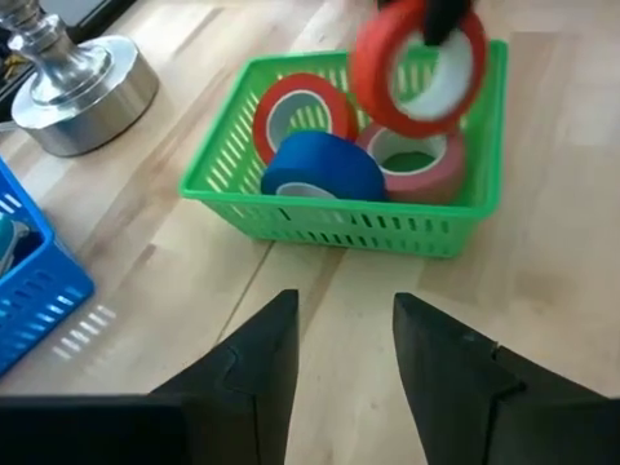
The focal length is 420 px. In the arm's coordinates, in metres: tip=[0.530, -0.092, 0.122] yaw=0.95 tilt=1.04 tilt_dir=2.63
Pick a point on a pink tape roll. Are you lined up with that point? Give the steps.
Pink tape roll: pixel (429, 185)
Where the gripper would land if lowered straight down: (372, 415)
Gap right in the image ≈ 0.041 m
Gap up in the image ≈ 0.101 m
Image right, in the arm's axes = (cos(yaw), sin(yaw)) = (cos(0.95), sin(0.95)) = (0.582, 0.813)
Image up, in the arm's axes = (-sin(yaw), cos(yaw)) = (-0.813, 0.582)
Move = gap right × image right + gap up × image up = 0.041 × (0.582, 0.813) + 0.101 × (-0.813, 0.582) = (-0.058, 0.092) m
New position = tip + move = (0.530, -0.092) + (-0.058, 0.092) = (0.472, 0.000) m
Distance to move = √((-0.058)² + 0.092²) = 0.109 m
Lined up (within 0.02 m)? 0.109 ≥ 0.02, so no
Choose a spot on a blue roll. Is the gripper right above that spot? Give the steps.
Blue roll: pixel (320, 168)
Where the gripper would land if lowered straight down: (372, 415)
Gap right in the image ≈ -0.010 m
Gap up in the image ≈ 0.093 m
Image right, in the arm's axes = (cos(yaw), sin(yaw)) = (cos(0.95), sin(0.95)) = (0.582, 0.813)
Image up, in the arm's axes = (-sin(yaw), cos(yaw)) = (-0.813, 0.582)
Move = gap right × image right + gap up × image up = -0.010 × (0.582, 0.813) + 0.093 × (-0.813, 0.582) = (-0.081, 0.046) m
New position = tip + move = (0.530, -0.092) + (-0.081, 0.046) = (0.449, -0.046) m
Distance to move = √((-0.081)² + 0.046²) = 0.093 m
Lined up (within 0.02 m)? 0.093 ≥ 0.02, so no
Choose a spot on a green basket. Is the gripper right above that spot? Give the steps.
Green basket: pixel (406, 227)
Where the gripper would land if lowered straight down: (372, 415)
Gap right in the image ≈ 0.025 m
Gap up in the image ≈ 0.068 m
Image right, in the arm's axes = (cos(yaw), sin(yaw)) = (cos(0.95), sin(0.95)) = (0.582, 0.813)
Image up, in the arm's axes = (-sin(yaw), cos(yaw)) = (-0.813, 0.582)
Move = gap right × image right + gap up × image up = 0.025 × (0.582, 0.813) + 0.068 × (-0.813, 0.582) = (-0.041, 0.060) m
New position = tip + move = (0.530, -0.092) + (-0.041, 0.060) = (0.489, -0.032) m
Distance to move = √((-0.041)² + 0.060²) = 0.073 m
Lined up (within 0.02 m)? 0.073 ≥ 0.02, so no
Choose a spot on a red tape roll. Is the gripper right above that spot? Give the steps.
Red tape roll: pixel (302, 91)
Where the gripper would land if lowered straight down: (372, 415)
Gap right in the image ≈ -0.020 m
Gap up in the image ≈ 0.164 m
Image right, in the arm's axes = (cos(yaw), sin(yaw)) = (cos(0.95), sin(0.95)) = (0.582, 0.813)
Image up, in the arm's axes = (-sin(yaw), cos(yaw)) = (-0.813, 0.582)
Move = gap right × image right + gap up × image up = -0.020 × (0.582, 0.813) + 0.164 × (-0.813, 0.582) = (-0.145, 0.079) m
New position = tip + move = (0.530, -0.092) + (-0.145, 0.079) = (0.385, -0.013) m
Distance to move = √((-0.145)² + 0.079²) = 0.165 m
Lined up (within 0.02 m)? 0.165 ≥ 0.02, so no
